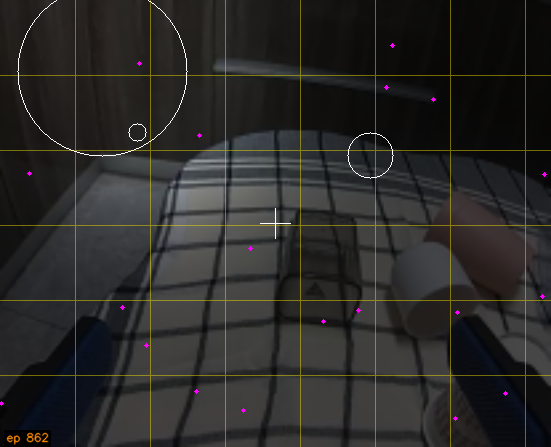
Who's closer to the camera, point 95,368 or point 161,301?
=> point 95,368
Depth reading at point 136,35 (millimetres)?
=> ~1009 mm
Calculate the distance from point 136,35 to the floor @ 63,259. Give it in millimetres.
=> ~647 mm
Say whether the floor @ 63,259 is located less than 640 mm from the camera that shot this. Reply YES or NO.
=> NO
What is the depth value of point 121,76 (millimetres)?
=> ~1094 mm
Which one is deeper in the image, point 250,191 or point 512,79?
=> point 512,79
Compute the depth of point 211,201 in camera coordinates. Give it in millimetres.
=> ~473 mm
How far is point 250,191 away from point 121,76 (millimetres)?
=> ~828 mm
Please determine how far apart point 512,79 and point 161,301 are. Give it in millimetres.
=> ~1019 mm
